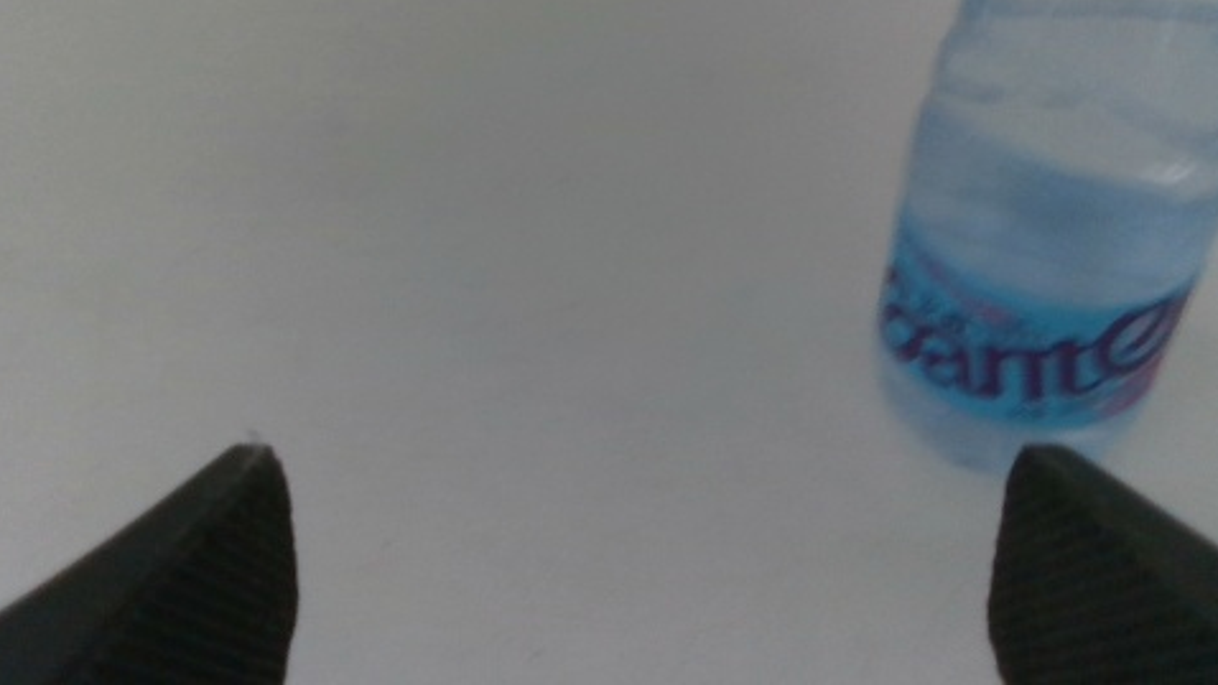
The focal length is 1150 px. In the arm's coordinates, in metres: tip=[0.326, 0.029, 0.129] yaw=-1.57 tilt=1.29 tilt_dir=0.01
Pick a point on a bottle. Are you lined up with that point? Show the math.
Bottle: at (1102, 64)
Going straight down, the gripper lands: below the image
Gap right in the image: about 0.092 m
Gap up in the image: about 0.121 m
Image right, in the arm's axes = (cos(yaw), sin(yaw)) = (cos(-1.57), sin(-1.57)) = (0.001, -1.000)
Image up, in the arm's axes = (-sin(yaw), cos(yaw)) = (1.000, 0.001)
Move = gap right * image right + gap up * image up = 0.092 * (0.001, -1.000) + 0.121 * (1.000, 0.001) = (0.121, -0.092) m
New position = tip + move = (0.326, 0.029) + (0.121, -0.092) = (0.447, -0.063) m
Distance to move = sqrt(0.121^2 + (-0.092)^2) = 0.152 m
Lined up (within 0.02 m)? 0.152 >= 0.02, so no
